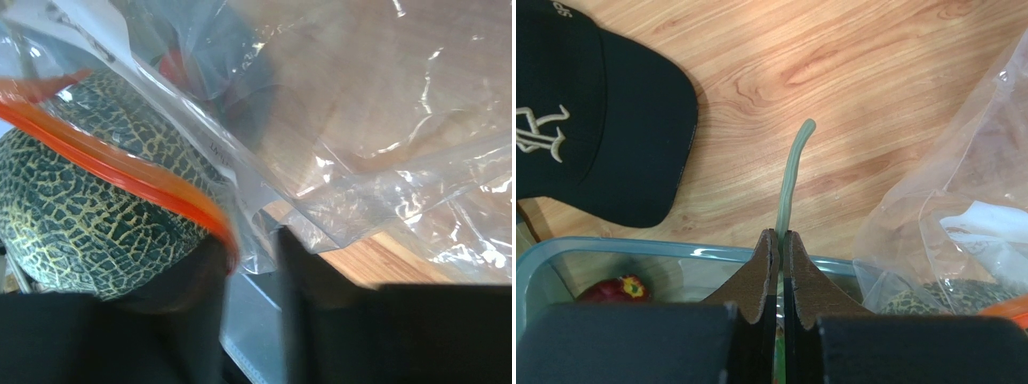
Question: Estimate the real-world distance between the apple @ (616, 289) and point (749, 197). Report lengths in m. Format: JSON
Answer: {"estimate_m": 0.147}

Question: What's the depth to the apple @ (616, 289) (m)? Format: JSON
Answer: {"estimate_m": 0.317}

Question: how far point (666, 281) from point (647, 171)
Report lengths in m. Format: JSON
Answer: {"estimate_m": 0.123}

